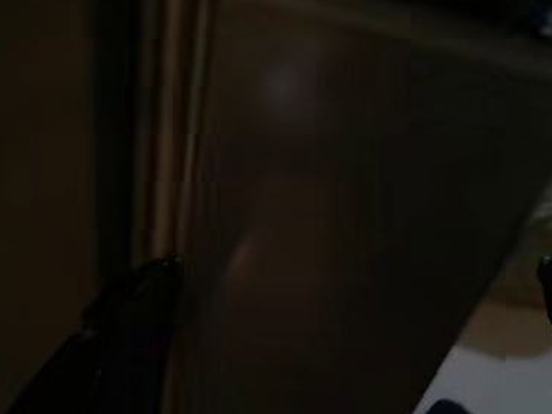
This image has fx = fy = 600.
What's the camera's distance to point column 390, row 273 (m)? 0.095
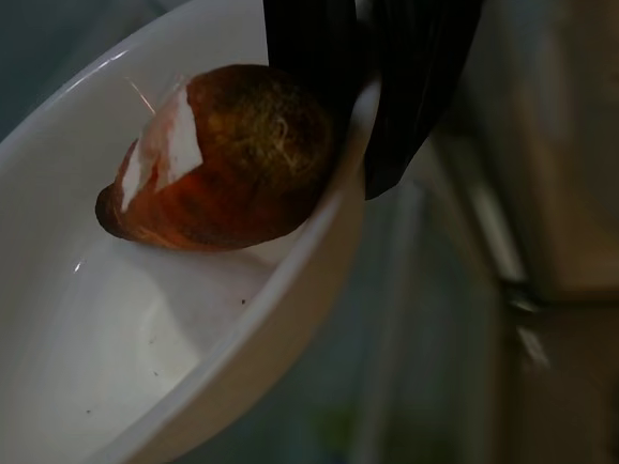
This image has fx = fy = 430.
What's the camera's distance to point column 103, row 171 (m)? 0.161
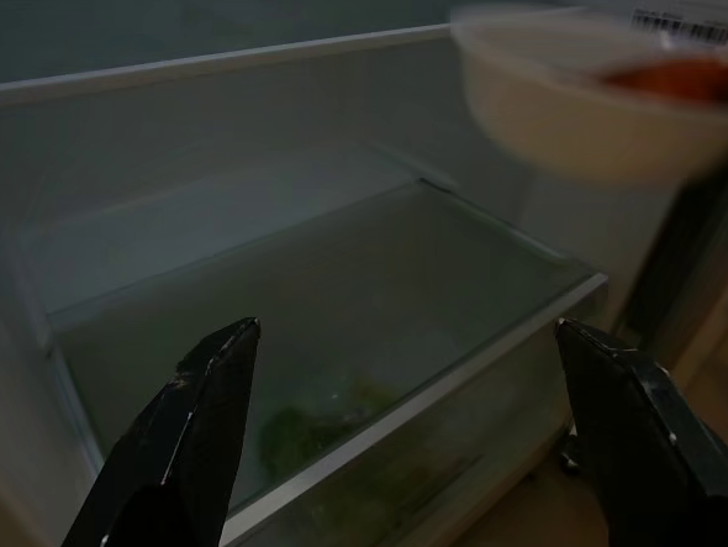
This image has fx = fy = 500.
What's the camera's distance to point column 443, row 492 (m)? 0.488
